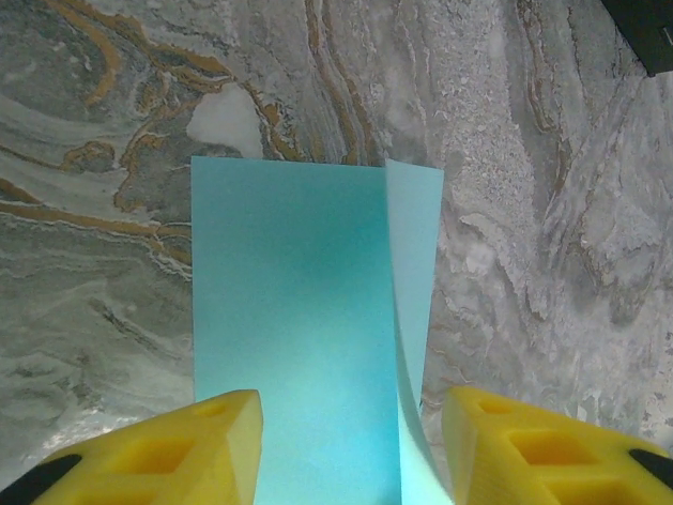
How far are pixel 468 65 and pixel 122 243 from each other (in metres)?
0.142

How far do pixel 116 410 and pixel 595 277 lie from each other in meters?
0.313

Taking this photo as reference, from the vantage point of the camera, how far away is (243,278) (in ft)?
0.387

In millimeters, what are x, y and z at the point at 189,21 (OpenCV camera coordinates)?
(-34, -54, 98)

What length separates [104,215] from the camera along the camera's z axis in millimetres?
94

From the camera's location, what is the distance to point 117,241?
9.6cm

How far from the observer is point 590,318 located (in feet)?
1.012

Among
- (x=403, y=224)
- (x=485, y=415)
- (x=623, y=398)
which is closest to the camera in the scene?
(x=485, y=415)

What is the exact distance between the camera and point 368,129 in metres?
0.138

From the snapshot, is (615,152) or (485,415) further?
(615,152)

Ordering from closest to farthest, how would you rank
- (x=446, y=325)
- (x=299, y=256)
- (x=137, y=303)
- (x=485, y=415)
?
(x=485, y=415), (x=137, y=303), (x=299, y=256), (x=446, y=325)

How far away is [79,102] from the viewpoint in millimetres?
87

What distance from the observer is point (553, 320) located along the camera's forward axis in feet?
0.867

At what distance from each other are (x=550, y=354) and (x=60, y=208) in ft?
0.922

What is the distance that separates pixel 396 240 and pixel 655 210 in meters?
0.344

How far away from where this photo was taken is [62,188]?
0.288 feet

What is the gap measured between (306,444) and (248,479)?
0.066 m

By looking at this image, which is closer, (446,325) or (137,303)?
(137,303)

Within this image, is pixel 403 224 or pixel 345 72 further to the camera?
pixel 403 224

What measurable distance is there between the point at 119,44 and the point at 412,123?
0.315 feet

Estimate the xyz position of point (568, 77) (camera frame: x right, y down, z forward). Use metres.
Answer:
(0.125, -0.094, 0.221)

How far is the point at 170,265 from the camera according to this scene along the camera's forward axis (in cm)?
10.5

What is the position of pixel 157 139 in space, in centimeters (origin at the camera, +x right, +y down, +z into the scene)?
(-4.2, -2.6, 9.8)
